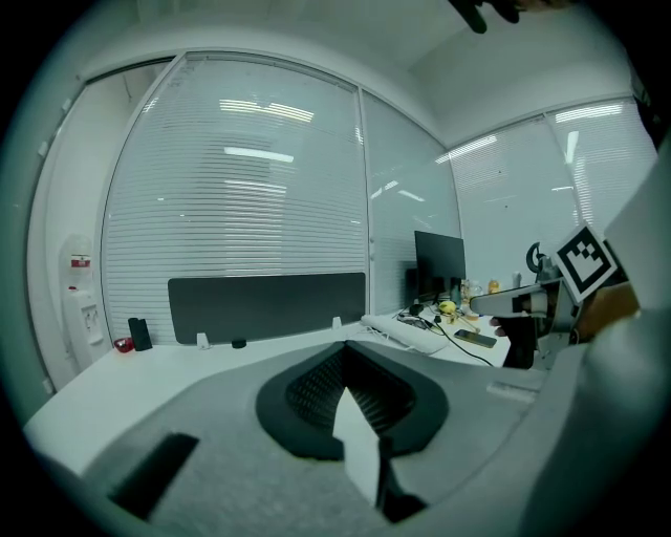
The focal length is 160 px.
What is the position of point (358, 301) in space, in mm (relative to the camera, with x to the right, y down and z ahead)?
(90, 175, 731)

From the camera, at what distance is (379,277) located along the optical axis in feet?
2.77

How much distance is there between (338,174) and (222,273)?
2.211ft

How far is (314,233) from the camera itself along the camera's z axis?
0.67 metres

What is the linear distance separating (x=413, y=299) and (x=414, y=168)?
97.8 centimetres

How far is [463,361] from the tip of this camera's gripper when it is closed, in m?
0.50

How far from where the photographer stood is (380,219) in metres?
0.85

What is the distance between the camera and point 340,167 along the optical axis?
2.398ft

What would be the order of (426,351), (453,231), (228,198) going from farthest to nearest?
(453,231) > (228,198) > (426,351)

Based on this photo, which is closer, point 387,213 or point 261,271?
point 261,271

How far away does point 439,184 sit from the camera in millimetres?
1227

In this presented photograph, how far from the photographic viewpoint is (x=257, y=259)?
558 mm

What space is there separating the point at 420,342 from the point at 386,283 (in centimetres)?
44.8

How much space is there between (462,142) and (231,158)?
83.86 inches

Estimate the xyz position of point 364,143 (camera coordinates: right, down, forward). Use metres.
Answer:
(0.151, -0.728, 0.806)

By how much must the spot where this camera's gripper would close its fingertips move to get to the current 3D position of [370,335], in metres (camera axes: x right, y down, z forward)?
(0.121, 0.235, 0.498)

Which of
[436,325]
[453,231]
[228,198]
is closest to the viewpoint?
[228,198]

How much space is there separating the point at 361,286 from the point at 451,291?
62.1 centimetres

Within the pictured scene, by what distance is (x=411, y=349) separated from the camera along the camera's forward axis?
46.8cm

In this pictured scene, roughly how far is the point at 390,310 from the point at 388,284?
0.16 metres

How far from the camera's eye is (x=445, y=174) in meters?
1.30

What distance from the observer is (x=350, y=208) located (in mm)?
757

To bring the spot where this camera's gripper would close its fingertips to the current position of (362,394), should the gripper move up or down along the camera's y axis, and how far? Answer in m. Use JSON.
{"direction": "down", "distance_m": 0.032}

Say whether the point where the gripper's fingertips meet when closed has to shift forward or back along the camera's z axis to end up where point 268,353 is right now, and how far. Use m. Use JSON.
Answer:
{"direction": "forward", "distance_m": 0.347}

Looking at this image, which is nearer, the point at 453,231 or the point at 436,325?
the point at 436,325

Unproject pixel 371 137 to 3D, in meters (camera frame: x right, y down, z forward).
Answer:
(0.209, -0.812, 0.845)

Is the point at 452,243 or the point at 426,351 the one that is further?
the point at 452,243
